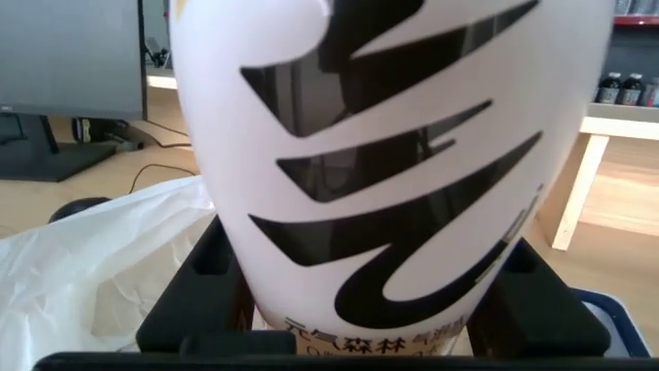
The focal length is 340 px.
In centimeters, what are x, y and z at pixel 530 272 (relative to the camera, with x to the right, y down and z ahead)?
(5.0, 2.1, 8.3)

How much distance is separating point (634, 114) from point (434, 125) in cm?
49.6

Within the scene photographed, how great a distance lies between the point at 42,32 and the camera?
1.856 feet

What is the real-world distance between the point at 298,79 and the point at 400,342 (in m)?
0.060

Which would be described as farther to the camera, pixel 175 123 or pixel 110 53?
pixel 175 123

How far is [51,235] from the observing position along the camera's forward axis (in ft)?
0.857

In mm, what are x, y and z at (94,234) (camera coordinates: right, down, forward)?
(-203, 42, 290)

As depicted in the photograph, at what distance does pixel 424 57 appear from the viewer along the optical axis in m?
0.043

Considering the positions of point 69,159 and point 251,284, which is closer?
point 251,284

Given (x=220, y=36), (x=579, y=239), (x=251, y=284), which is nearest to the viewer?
(x=220, y=36)

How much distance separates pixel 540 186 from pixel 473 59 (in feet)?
0.096

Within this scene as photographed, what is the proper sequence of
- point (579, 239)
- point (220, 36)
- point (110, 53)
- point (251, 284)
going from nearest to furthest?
point (220, 36), point (251, 284), point (579, 239), point (110, 53)

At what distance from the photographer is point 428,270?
0.062 m

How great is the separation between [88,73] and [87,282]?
17.29 inches

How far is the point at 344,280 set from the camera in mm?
63

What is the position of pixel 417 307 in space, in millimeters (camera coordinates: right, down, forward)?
(18, 25, 68)

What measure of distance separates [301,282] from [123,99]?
0.640 m

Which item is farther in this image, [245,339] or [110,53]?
[110,53]

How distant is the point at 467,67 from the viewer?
44 millimetres

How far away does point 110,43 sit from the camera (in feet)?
1.839

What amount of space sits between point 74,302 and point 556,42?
35.4 cm

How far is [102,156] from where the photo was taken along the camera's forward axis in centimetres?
67.1

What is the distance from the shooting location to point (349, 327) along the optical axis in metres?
0.071
